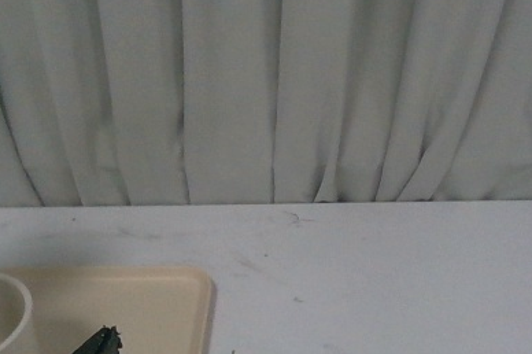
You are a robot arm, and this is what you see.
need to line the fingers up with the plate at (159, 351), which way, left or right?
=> The plate at (159, 351)? left.
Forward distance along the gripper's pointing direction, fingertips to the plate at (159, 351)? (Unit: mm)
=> The plate at (159, 351) is 256 millimetres ahead.
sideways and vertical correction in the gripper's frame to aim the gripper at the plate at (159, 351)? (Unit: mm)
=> Go 105 millimetres left and 260 millimetres down.
